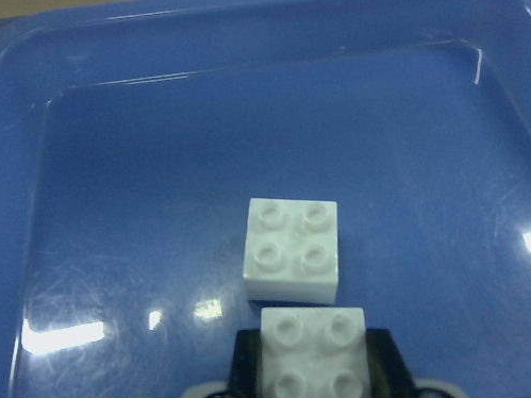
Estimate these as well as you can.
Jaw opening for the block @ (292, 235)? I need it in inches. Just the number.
1.2
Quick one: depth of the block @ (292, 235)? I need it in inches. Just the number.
6.8
